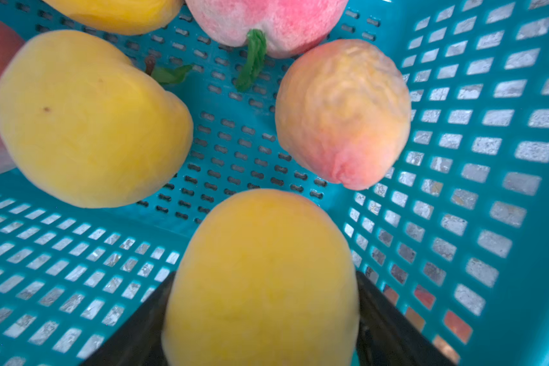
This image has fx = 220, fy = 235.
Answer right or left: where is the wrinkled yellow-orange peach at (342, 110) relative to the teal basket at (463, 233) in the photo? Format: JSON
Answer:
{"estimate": "left"}
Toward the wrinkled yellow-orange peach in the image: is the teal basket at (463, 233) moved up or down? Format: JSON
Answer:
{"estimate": "up"}
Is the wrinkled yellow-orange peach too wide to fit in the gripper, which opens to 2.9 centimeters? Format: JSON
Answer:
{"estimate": true}
